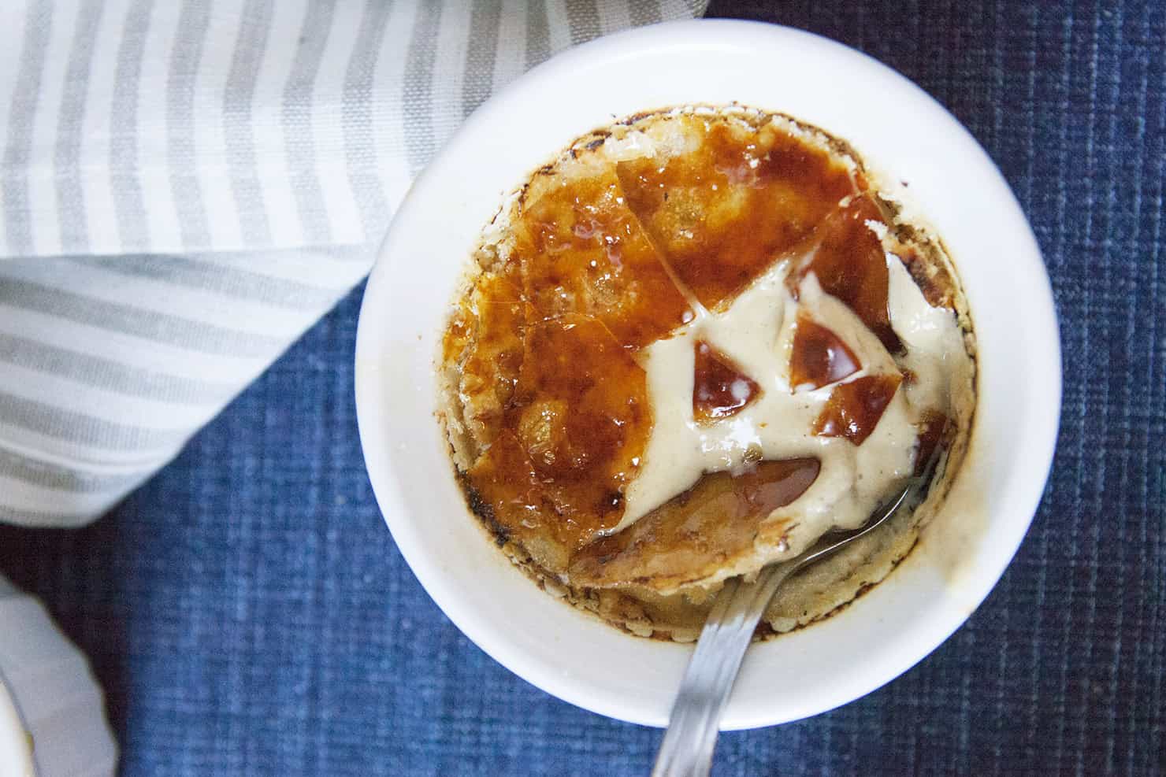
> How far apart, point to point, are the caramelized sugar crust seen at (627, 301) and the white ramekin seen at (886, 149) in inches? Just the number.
1.7
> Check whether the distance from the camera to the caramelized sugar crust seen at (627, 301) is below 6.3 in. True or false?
false
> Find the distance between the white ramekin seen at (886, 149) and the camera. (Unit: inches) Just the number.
9.0
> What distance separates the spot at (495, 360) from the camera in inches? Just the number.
9.6
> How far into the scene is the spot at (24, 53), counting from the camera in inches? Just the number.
10.4
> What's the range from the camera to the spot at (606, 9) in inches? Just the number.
10.2
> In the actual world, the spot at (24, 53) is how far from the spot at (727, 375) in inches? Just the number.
4.9
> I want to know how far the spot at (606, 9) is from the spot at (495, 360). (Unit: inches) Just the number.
2.3
